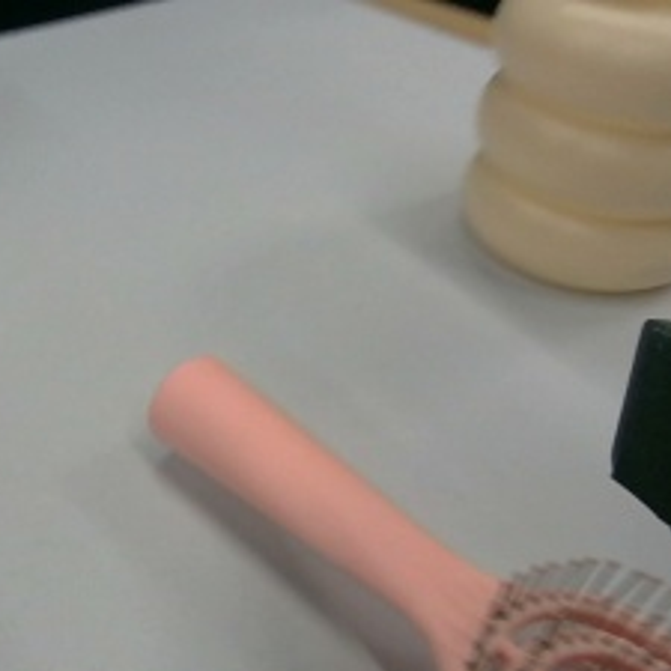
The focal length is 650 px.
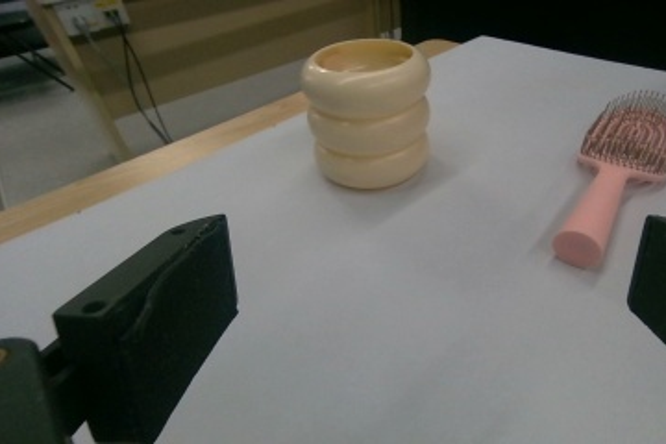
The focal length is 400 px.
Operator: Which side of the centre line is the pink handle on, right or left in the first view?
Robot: left
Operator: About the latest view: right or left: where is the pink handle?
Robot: right
